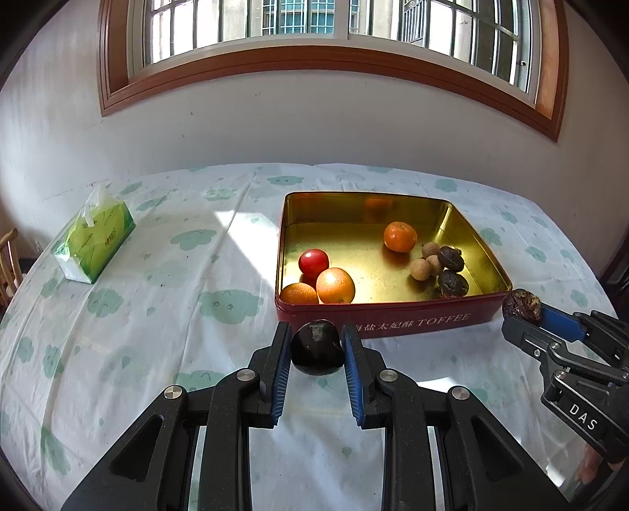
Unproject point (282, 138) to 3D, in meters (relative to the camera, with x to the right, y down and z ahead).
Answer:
(-0.088, -0.334, 0.565)

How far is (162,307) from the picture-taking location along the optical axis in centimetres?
21.8

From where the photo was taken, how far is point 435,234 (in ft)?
1.07

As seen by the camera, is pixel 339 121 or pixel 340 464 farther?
pixel 339 121

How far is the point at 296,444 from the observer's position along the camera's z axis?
0.14 metres

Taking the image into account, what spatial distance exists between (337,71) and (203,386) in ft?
2.12

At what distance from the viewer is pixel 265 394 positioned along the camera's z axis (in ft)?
0.23

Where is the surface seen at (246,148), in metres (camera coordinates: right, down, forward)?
(-0.189, -0.320, 0.583)

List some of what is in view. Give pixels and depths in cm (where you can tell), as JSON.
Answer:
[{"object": "red tomato", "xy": [313, 262], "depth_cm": 24.1}, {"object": "red toffee tin", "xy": [393, 320], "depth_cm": 18.9}, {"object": "smooth dark fruit", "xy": [317, 348], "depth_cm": 10.4}, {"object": "green tissue pack", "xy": [94, 246]}]

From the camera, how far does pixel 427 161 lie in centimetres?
58.4

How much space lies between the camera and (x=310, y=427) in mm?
150

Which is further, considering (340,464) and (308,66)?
(308,66)

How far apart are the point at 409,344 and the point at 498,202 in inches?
18.77

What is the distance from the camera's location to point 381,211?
32.0 cm

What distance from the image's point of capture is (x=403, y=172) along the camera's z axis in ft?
1.57

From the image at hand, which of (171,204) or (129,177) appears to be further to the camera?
(129,177)

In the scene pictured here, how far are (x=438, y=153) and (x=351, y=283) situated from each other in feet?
1.88

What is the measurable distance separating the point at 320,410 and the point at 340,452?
38mm
